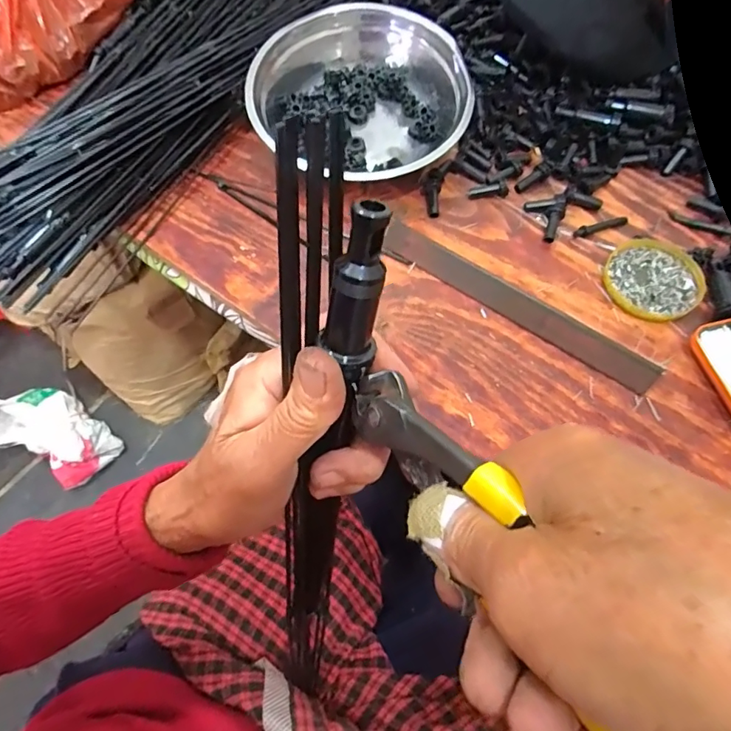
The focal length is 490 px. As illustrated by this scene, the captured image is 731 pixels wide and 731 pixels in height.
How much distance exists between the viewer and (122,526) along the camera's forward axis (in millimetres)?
233

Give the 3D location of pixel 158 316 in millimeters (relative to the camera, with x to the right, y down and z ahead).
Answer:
(-392, -93, 936)

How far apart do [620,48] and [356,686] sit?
0.705m

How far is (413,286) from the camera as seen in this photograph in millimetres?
464

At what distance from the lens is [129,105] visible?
0.522m

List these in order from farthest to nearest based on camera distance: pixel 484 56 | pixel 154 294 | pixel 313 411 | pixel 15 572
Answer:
pixel 154 294, pixel 484 56, pixel 15 572, pixel 313 411

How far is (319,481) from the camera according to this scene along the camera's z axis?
222 millimetres

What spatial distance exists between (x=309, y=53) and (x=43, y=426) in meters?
1.025

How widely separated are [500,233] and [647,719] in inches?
18.04

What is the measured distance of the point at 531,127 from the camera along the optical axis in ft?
1.783

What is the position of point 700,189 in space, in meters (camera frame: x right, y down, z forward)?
(0.346, -0.182, 0.510)

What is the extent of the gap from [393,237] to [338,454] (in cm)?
29.8

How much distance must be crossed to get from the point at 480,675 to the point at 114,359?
1.071 meters

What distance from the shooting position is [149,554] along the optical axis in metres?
0.235

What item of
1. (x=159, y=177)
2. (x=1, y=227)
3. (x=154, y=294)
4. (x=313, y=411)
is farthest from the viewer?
(x=154, y=294)

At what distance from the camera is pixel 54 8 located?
58.1 cm

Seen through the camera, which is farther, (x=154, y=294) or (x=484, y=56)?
(x=154, y=294)

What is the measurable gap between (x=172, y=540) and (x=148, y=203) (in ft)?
1.286

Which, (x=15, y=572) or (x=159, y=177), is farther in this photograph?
(x=159, y=177)

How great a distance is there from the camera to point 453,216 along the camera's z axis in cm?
50.3

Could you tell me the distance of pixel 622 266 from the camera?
463 mm

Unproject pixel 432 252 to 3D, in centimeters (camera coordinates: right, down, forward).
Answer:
(6.4, -10.8, 47.2)

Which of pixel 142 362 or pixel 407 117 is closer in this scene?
pixel 407 117
